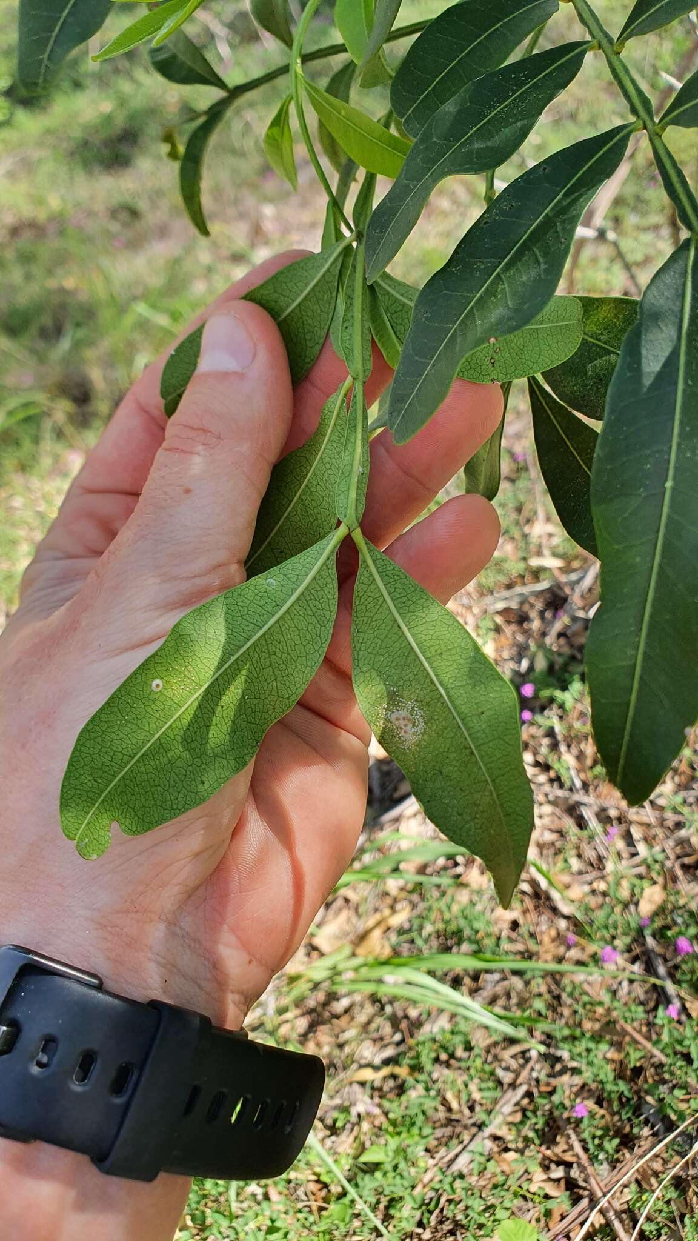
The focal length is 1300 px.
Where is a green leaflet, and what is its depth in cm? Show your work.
Pixel: (441, 715)
Opposite edges: (357, 536), (515, 884)
Size in pixels = √((515 - 357)² + (884 - 536)²) = 382 px
Actual size ≈ 7.8 cm
Depth = focal length · actual size / size in pixels = 1300 · 7.8 / 382 = 26.5 cm
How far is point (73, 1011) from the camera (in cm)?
30.5
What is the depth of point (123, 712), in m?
0.257
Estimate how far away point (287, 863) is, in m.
0.370
